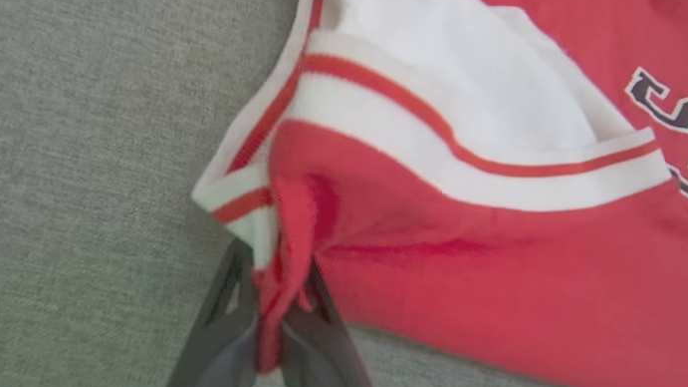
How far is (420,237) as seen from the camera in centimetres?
14.2

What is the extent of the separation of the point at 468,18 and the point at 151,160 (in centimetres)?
10.8

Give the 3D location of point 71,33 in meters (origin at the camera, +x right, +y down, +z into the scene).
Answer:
(-0.077, -0.046, 0.127)

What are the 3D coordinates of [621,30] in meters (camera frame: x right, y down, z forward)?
(0.118, -0.070, 0.234)

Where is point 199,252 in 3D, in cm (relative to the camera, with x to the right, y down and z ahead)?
(-3.8, 1.6, 12.5)

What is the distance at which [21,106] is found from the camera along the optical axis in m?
0.12

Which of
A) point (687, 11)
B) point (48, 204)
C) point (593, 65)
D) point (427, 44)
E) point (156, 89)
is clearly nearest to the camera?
point (48, 204)

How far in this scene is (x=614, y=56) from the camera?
8.82 inches

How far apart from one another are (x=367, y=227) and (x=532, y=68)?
87 mm

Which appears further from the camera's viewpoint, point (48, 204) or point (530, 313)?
point (530, 313)

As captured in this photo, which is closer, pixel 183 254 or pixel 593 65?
pixel 183 254

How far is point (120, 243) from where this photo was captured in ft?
0.38

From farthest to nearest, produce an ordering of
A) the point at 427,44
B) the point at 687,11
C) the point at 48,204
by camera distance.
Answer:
the point at 687,11 → the point at 427,44 → the point at 48,204

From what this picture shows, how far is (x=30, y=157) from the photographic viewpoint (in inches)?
4.43

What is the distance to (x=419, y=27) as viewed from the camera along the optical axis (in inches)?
6.02

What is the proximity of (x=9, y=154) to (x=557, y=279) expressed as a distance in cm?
16.7

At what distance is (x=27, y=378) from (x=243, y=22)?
0.12 m

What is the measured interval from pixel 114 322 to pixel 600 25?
0.735ft

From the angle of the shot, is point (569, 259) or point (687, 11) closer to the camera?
point (569, 259)

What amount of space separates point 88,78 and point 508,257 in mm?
136

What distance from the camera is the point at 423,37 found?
0.15 meters

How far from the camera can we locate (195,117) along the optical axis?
135mm

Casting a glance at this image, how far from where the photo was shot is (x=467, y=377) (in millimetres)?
151
